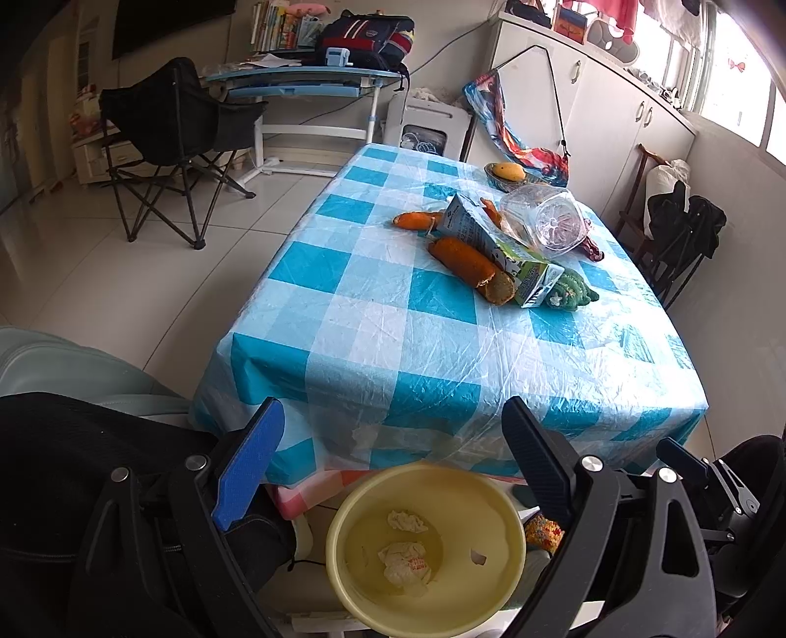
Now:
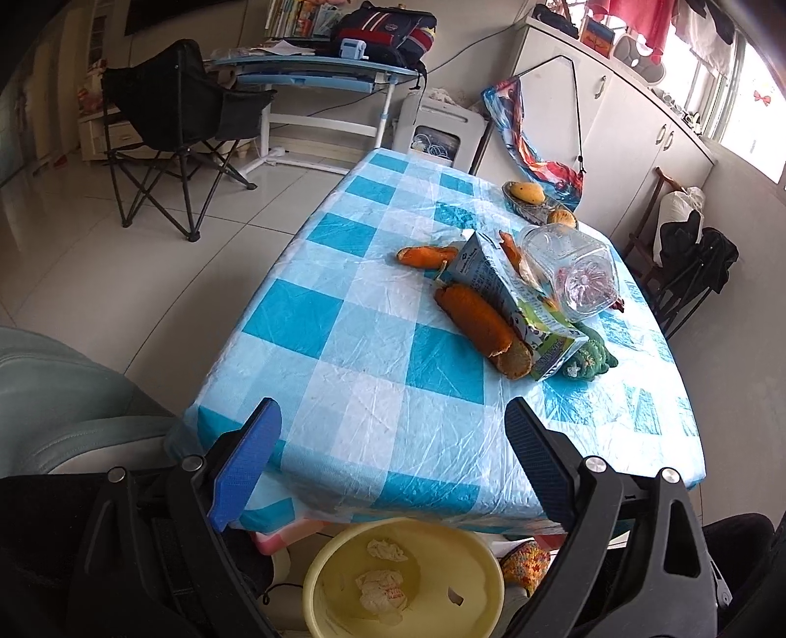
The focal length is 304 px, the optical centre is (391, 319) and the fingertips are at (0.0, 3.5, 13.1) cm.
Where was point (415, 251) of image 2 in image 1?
[407, 215]
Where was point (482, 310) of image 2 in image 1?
[467, 253]
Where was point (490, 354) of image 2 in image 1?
[477, 284]
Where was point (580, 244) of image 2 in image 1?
[549, 194]
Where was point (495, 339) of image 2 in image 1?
[480, 272]
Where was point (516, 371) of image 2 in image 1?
[502, 298]
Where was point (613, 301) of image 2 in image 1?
[582, 238]
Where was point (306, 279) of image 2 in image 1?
[318, 240]
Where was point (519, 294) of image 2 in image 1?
[497, 236]
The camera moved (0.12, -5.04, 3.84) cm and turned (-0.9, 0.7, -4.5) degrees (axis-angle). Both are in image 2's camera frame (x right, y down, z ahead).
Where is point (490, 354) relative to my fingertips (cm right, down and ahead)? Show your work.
Same point in image 1: (477, 284)
Lens distortion: small
Corrected for the turn = (477, 284) rotated by (0.9, -0.7, 4.5) degrees = (476, 286)
Shift in y = 286 - 354 = -68 px
Pixels from centre = 286 - 319 = -33 px
Depth = (focal length * move down - pixels from centre * move ahead) / shift = (304 * (-5.04) - (-33) * 3.84) / (-68) = (-1532.16 - (-126.72)) / (-68) = -1405.44 / (-68) = 20.7 cm
Right of the camera: about 7.0 cm
Down from the camera: about 2.5 cm
Offset = (right, down, depth) - fingertips = (7.0, 2.5, 20.7) - (0.0, 3.5, 13.1) = (7.0, -1.0, 7.6) cm
Between the fingers? no
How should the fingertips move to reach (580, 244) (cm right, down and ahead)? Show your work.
Same point in image 1: (549, 194)
Lens distortion: too large to triangulate
Estimated depth: about 19.4 cm
Right of the camera: about 14.4 cm
Down from the camera: about -5.8 cm
Offset = (right, down, depth) - fingertips = (14.4, -5.8, 19.4) - (0.0, 3.5, 13.1) = (14.4, -9.3, 6.3) cm
Between the fingers? no
